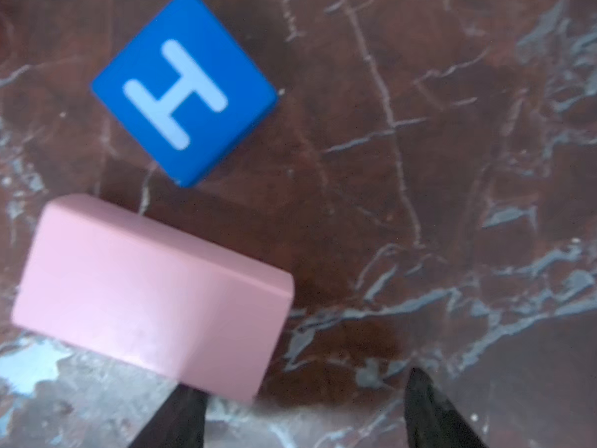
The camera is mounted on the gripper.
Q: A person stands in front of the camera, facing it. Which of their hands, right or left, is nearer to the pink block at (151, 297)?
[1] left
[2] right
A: [2] right
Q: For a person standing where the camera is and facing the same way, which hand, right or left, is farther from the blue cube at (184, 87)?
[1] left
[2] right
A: [2] right
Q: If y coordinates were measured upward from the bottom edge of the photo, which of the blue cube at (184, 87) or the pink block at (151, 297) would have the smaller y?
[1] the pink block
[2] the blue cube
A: [1] the pink block
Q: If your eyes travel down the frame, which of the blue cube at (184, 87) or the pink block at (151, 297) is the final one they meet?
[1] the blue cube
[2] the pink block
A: [2] the pink block
